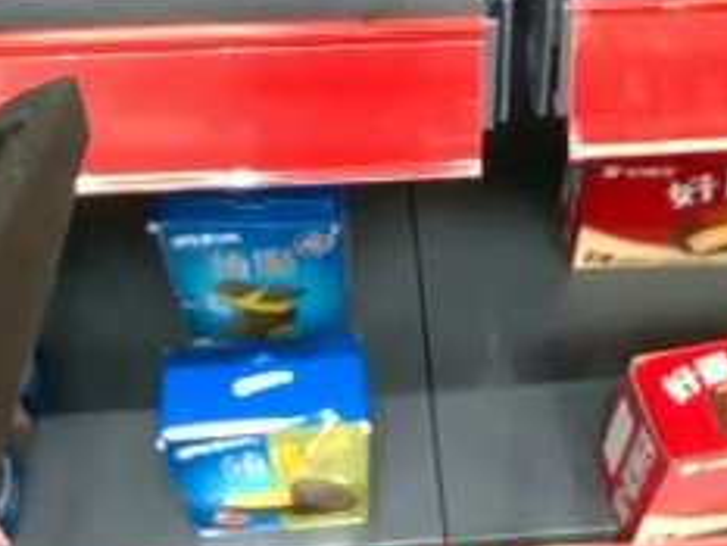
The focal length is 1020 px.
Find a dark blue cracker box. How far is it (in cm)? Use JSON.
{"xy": [263, 438], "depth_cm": 46.7}
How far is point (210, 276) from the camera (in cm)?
55.6
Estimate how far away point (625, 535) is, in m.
0.55
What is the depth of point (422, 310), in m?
0.64
